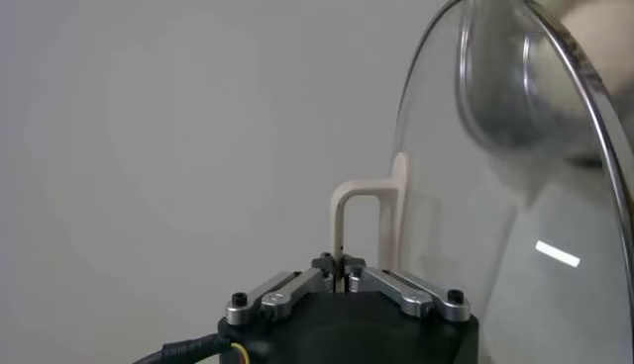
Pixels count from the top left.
Range to pixel (266, 265) (meters)? Roughly is fine.
0.64 m

What depth would a depth sensor at the camera report for pixel (218, 53) (meters)? Roughly is fine.
0.53 m

Estimate depth: pixel (247, 132). Use meters. Roughly is fine.
0.56 m

depth from camera for pixel (264, 259)
Use meters. Roughly is fine.
0.63 m

Depth of pixel (313, 204) from the viewer (meters)? Roughly is fine.
0.59 m

Say the depth of pixel (188, 18). Use meters. Roughly is fine.
0.52 m

What is the direct line distance between pixel (247, 132) and pixel (232, 86) (meters)? Roughly is fine.
0.08 m

How far into the scene is pixel (232, 86), counting from the camera (meters)? Roughly is fine.
0.54 m

